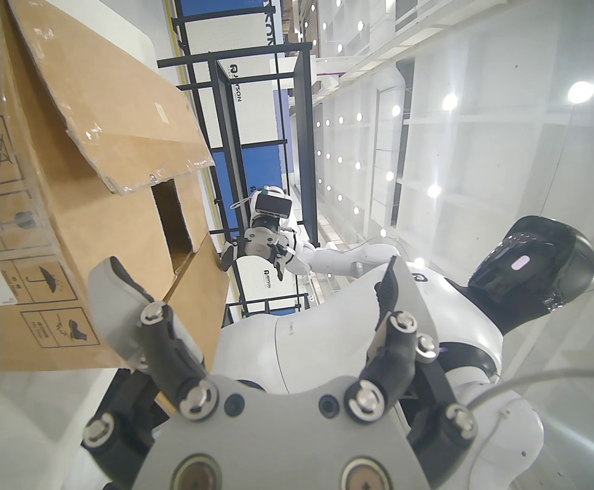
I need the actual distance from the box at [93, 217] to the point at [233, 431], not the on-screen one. 6.4 inches
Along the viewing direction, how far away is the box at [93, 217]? 5.7 inches
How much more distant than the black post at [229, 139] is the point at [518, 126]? 93.6 inches
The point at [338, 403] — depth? 2.3 inches
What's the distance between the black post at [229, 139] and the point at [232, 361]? 31.8 inches
